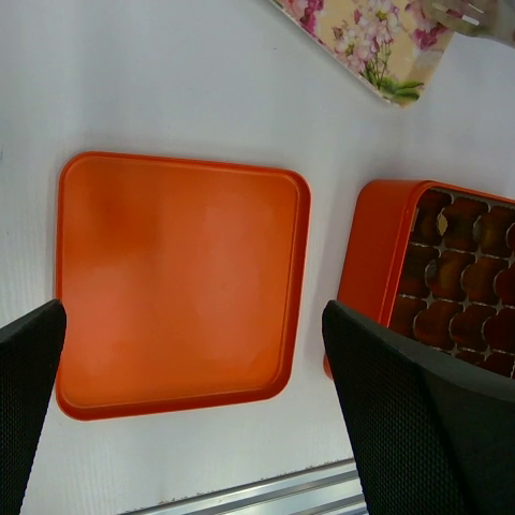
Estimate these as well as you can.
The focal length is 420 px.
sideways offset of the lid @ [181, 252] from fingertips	0.011 m left.
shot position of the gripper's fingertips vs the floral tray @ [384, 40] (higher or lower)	Lower.
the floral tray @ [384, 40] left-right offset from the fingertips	0.150 m right.
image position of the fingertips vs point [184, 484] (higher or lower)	Higher.
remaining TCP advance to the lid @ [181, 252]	0.118 m.
